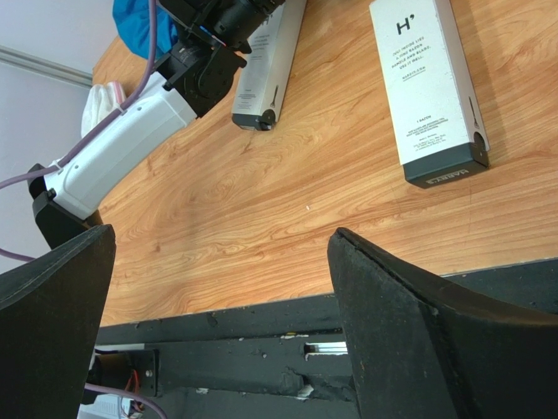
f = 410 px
Q1. The slim white box seen at column 441, row 135 left of the gripper?
A1. nope

Q2. Need depth of the slim white box seen at column 441, row 135 from the camera. Tell me briefly.
A2. The slim white box seen at column 441, row 135 sits about 31.0 centimeters away.

